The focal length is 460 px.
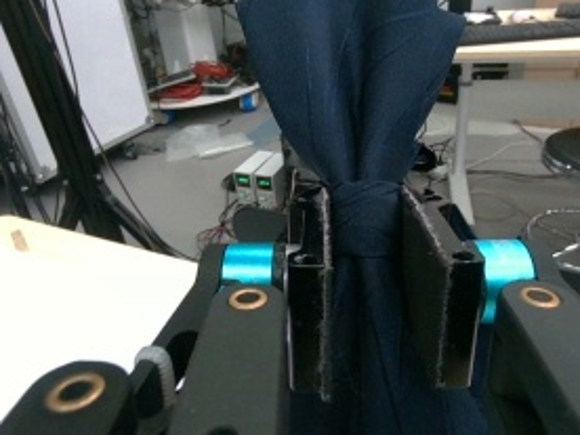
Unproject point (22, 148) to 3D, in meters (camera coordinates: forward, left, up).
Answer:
(1.804, 1.025, 0.267)

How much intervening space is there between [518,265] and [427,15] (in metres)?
0.06

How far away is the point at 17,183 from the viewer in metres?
1.18

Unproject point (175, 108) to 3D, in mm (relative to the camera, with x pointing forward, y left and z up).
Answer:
(2700, 663, 639)

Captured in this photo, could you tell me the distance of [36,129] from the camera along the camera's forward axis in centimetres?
183.0

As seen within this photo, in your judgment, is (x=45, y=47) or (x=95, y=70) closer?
(x=45, y=47)

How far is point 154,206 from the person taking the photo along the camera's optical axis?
196.2 centimetres

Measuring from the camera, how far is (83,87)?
207.9 centimetres

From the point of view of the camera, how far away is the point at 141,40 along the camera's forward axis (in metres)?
2.80

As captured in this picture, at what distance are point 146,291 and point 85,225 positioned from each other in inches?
41.84

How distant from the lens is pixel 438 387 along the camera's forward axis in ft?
0.27

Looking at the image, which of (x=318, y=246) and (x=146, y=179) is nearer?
(x=318, y=246)

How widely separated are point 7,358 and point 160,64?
2796mm

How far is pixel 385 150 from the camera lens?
10.8cm

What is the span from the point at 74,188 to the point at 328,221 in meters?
1.40

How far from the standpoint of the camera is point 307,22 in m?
0.10

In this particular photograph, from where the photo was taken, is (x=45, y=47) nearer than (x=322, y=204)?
No

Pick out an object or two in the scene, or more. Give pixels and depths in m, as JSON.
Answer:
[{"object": "dark blue cloth", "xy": [360, 93], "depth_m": 0.109}]
